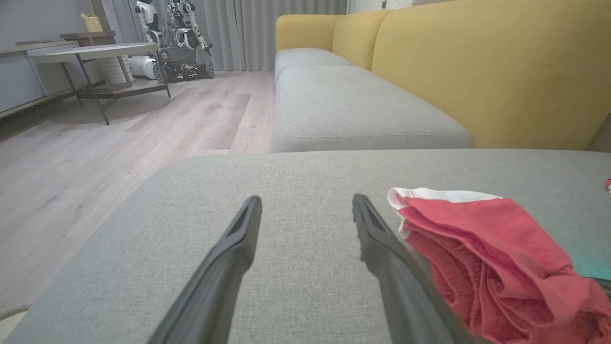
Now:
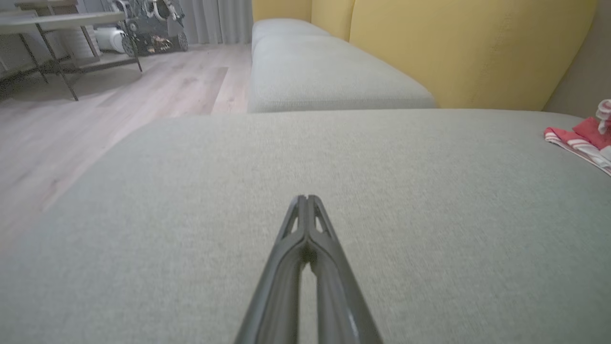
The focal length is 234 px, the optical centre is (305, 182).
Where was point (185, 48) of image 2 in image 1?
[211, 75]
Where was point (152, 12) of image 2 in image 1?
[182, 42]
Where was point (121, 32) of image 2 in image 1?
[153, 60]
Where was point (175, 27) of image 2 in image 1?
[203, 56]
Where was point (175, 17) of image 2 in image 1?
[204, 47]
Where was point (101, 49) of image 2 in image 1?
[134, 76]
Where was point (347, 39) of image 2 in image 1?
[370, 68]
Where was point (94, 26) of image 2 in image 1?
[129, 55]
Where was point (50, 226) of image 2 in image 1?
[66, 290]
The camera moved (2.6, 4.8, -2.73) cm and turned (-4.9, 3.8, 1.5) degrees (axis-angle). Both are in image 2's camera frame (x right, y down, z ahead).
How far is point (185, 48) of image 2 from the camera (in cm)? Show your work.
Same point in image 1: (211, 75)
Lens distortion: small
Corrected for the turn = (211, 75) rotated by (4.9, -3.8, -1.5) degrees = (184, 49)
Disparity in x = 184 - 185 = -1 px, too small to triangulate
Estimated depth ≈ 275.9 cm
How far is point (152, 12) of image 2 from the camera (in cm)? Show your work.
Same point in image 1: (182, 42)
Lens distortion: too large to triangulate
Estimated depth ≈ 253.3 cm
